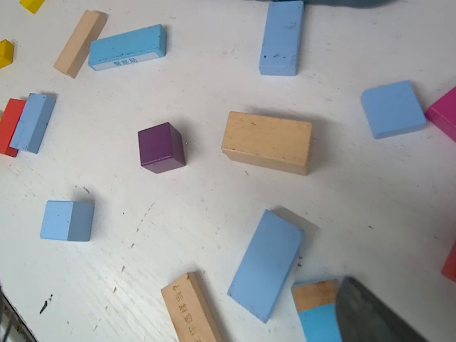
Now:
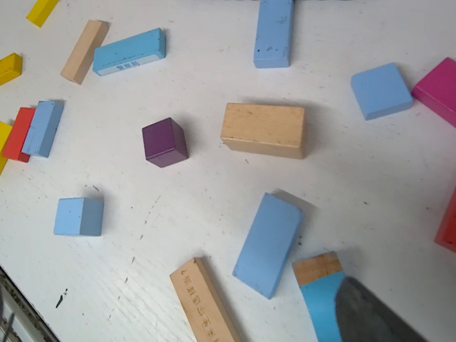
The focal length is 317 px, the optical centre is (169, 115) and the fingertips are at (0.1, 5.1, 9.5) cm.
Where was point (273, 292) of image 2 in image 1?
[269, 314]
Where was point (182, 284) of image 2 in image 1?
[174, 300]
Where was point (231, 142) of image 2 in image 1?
[232, 153]
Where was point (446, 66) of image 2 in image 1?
out of view
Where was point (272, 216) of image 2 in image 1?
[272, 235]
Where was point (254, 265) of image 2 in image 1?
[251, 285]
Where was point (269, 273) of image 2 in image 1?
[267, 294]
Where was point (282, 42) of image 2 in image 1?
[290, 49]
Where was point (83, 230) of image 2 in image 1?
[71, 235]
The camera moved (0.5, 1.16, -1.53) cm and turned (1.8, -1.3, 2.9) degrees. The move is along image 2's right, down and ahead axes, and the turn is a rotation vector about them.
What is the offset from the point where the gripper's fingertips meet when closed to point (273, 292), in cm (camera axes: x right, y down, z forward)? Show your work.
Match in image 1: (269, 314)
Lens distortion: small
Corrected for the turn = (269, 314) rotated by (-1.8, 1.3, -2.9) degrees = (290, 324)
Parallax in y = 324 − 292 = 32 px
Pixels from centre = 324 − 115 = 209 px
Depth = (focal length × move down − pixels from centre × move ahead) / parallax = (317 × 1.16 − 209 × (-1.53)) / 32 = (367.72 − (-319.77)) / 32 = 687.49 / 32 = 21.5 cm
Right of the camera ≈ 7.1 cm
Down from the camera ≈ 11.3 cm
From the fingertips = (right, down, depth) − fingertips = (7.1, 11.3, 21.5) − (0.1, 5.1, 9.5) = (7.0, 6.2, 12.0) cm
If I closed now, would that point be between the fingertips? no
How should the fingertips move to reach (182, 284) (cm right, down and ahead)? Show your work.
Match in image 1: (174, 300)
Lens distortion: small
Corrected for the turn = (174, 300) rotated by (-1.8, 1.3, -2.9) degrees = (191, 313)
Parallax in y = 313 − 284 = 29 px
Pixels from centre = 313 − 115 = 198 px
Depth = (focal length × move down − pixels from centre × move ahead) / parallax = (317 × 1.16 − 198 × (-1.53)) / 29 = (367.72 − (-302.94)) / 29 = 670.66 / 29 = 23.1 cm
Right of the camera ≈ 1.0 cm
Down from the camera ≈ 11.5 cm
From the fingertips = (right, down, depth) − fingertips = (1.0, 11.5, 23.1) − (0.1, 5.1, 9.5) = (0.9, 6.4, 13.6) cm
If I closed now, would that point be between the fingertips? no
